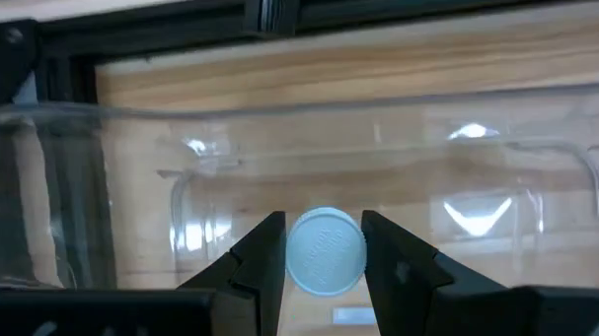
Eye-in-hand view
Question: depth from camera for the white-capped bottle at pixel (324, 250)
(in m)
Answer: 0.093 m

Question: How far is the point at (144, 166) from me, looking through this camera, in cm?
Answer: 17.9 cm

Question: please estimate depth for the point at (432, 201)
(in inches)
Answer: 6.7 in

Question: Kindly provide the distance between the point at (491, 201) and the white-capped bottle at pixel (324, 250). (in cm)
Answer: 12.1 cm

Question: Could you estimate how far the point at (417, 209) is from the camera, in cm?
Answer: 17.2 cm

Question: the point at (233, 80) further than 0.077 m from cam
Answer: yes

